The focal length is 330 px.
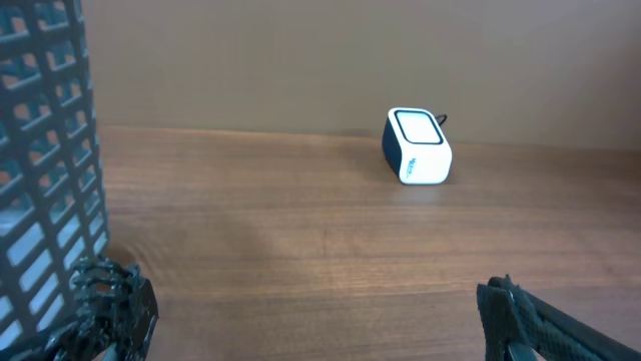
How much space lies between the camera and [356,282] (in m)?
0.354

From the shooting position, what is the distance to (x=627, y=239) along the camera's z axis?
19.08 inches

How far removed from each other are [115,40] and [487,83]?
68.2cm

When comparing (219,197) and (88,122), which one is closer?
(88,122)

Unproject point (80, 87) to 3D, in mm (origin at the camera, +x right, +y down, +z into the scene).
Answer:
(-169, -66, 226)

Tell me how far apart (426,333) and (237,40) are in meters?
0.510

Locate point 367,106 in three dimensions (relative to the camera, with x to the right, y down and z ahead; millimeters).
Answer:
(91, -148, 647)

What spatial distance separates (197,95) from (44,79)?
0.416 meters

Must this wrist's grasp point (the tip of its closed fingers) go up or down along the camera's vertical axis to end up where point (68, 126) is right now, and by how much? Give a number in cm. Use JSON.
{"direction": "up", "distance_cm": 7.0}

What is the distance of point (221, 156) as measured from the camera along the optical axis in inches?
21.20

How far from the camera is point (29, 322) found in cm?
20.1

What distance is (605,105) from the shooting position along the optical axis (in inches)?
28.63

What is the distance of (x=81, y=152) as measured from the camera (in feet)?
0.783

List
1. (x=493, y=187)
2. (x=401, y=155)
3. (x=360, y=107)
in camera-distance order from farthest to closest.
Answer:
(x=360, y=107) → (x=493, y=187) → (x=401, y=155)

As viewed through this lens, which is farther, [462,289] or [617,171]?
[617,171]

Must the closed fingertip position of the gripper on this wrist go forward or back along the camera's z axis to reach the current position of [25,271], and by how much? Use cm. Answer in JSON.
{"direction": "forward", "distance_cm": 9.6}

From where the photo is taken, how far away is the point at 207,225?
400 mm

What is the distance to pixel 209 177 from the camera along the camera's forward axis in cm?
48.2

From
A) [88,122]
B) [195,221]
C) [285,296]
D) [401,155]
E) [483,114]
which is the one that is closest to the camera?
[88,122]

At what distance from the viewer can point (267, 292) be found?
32.9cm

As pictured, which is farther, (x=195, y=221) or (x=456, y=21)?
(x=456, y=21)

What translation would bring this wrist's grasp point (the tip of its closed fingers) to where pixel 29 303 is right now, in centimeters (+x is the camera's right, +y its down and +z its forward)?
(-18.0, 4.2, 10.4)

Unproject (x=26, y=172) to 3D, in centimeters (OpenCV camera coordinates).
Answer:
(-16.6, -0.5, 18.1)

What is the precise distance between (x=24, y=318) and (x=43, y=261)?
3.4 cm

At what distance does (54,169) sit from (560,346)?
0.265 meters

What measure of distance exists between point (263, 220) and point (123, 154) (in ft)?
0.869

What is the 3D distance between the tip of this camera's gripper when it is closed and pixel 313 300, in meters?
0.248
